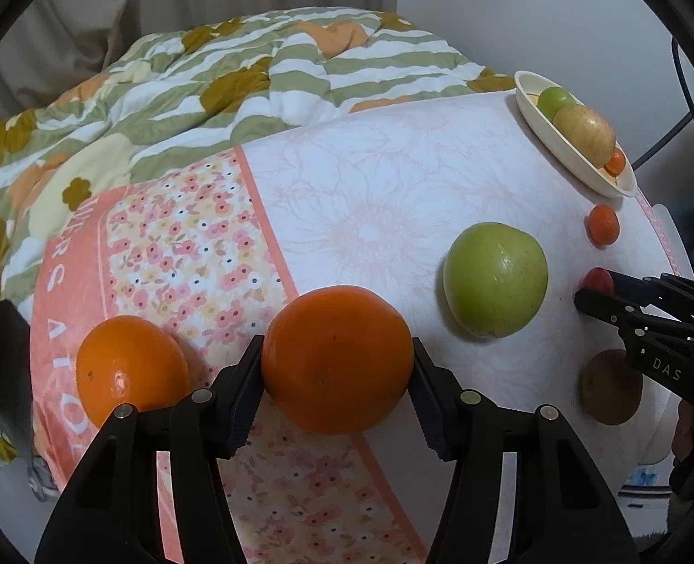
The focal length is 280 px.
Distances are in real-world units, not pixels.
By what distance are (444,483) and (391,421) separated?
4.7cm

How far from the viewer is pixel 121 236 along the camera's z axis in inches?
5.36

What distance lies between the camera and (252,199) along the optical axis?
154 mm

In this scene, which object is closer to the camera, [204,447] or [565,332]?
[204,447]

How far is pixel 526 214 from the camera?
0.174 m

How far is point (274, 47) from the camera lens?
0.494 metres

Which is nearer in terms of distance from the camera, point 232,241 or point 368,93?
point 232,241

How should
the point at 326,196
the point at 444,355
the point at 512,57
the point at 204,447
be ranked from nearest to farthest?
the point at 204,447 < the point at 444,355 < the point at 326,196 < the point at 512,57

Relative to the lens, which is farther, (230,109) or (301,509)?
(230,109)

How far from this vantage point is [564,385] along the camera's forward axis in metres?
0.132

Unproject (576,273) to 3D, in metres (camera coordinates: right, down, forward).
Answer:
(0.175, -0.004, 0.162)

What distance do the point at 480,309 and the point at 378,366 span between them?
0.055 metres

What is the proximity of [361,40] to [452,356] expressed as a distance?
826mm

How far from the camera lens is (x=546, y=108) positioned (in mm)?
211

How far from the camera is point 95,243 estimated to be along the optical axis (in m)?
0.130

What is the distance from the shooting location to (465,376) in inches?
5.18

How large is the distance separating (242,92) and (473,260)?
21.01 inches

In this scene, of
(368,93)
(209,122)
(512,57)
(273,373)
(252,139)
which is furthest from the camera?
(512,57)

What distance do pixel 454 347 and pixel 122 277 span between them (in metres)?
0.192

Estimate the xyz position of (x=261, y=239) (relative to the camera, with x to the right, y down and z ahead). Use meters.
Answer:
(-0.046, -0.023, 0.146)

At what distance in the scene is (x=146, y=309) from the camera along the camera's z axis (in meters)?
0.125

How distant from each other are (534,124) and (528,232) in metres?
0.134

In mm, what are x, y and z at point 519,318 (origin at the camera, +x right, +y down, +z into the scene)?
(76, 17, 107)
